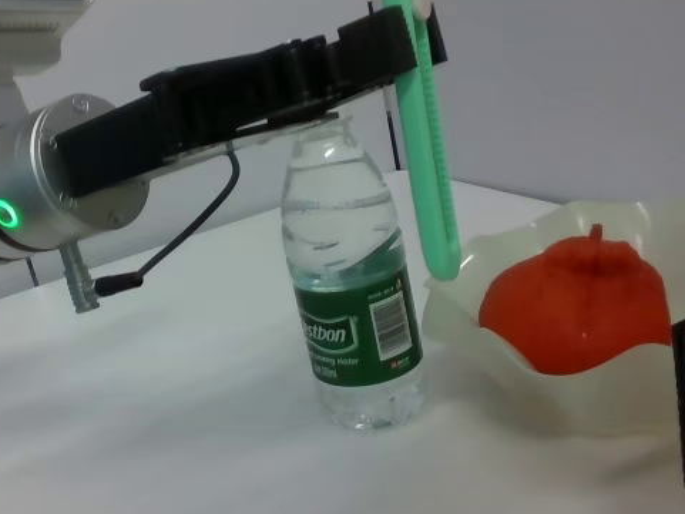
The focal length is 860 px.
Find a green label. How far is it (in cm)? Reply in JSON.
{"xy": [352, 292], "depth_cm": 41.8}
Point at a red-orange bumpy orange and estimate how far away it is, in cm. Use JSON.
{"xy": [570, 305], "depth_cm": 43.0}
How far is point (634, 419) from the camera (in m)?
0.386
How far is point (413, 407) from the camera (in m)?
0.454
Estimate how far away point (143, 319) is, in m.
0.693
